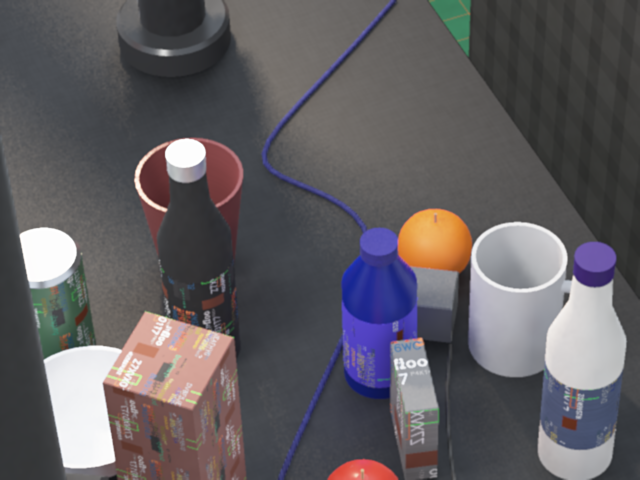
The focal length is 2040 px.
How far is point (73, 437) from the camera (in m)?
1.673
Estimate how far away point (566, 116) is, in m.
2.291
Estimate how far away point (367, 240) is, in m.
1.604
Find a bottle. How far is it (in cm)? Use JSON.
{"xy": [376, 312], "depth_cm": 161.8}
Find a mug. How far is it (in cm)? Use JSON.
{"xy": [515, 313], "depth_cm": 165.1}
